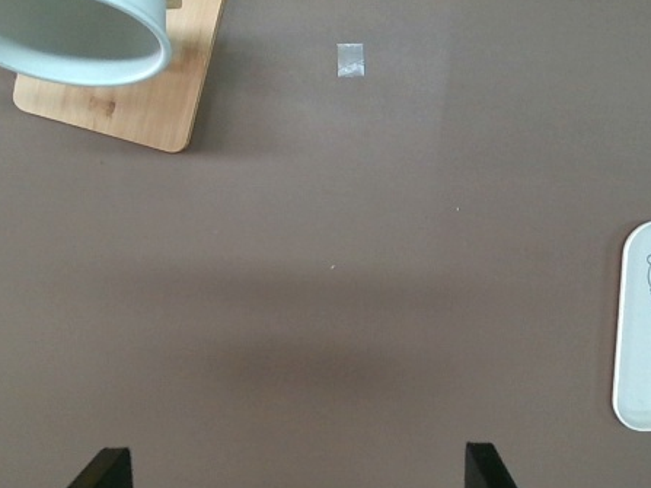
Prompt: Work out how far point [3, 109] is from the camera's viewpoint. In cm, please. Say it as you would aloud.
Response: fifty-two centimetres

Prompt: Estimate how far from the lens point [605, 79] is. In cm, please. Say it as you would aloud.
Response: fifty-three centimetres

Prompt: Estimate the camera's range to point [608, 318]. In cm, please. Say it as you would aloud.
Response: fifty-six centimetres

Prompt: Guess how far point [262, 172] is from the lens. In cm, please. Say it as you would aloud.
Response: fifty-three centimetres

